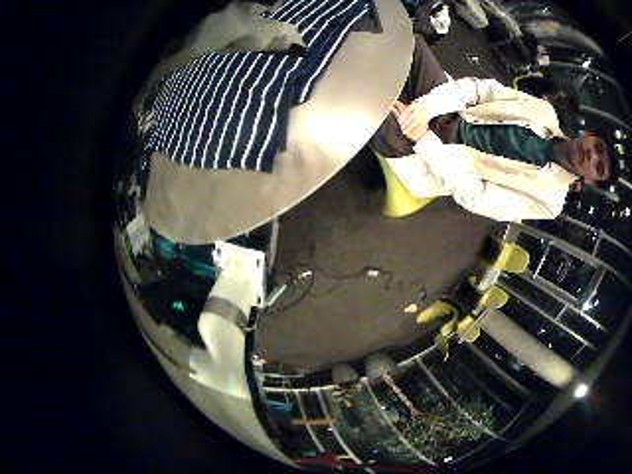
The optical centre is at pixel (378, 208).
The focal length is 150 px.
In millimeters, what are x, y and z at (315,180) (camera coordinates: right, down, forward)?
(-110, -48, 240)

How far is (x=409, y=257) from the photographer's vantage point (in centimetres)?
146.8

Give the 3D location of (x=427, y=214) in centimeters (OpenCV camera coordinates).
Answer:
(47.4, 5.5, 140.5)

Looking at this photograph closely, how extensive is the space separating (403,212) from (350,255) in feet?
2.269

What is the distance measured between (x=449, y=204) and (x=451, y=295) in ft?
5.840

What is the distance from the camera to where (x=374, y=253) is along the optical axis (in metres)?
1.273

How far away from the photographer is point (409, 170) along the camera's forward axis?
571 millimetres

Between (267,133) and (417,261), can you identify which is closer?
(267,133)

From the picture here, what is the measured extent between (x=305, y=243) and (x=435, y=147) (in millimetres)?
1018

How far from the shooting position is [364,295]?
137.3cm

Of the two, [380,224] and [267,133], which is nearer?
[267,133]

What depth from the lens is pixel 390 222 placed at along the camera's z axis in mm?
1246

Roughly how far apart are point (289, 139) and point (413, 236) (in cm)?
135.0

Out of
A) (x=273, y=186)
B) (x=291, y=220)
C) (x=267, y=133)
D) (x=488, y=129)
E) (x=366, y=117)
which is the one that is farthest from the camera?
(x=291, y=220)

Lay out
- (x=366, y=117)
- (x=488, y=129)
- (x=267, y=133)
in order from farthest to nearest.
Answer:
(x=488, y=129)
(x=366, y=117)
(x=267, y=133)

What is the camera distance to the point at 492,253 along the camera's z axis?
1.964 meters

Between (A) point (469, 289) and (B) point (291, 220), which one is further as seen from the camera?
(A) point (469, 289)

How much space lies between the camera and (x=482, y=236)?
6.808 ft

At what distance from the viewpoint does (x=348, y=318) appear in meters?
1.396

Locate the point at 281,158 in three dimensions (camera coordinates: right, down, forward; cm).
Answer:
(-15.8, -8.0, 20.6)

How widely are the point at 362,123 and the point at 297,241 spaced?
3.256ft

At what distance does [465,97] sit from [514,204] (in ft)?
1.397

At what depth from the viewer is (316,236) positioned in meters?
1.021
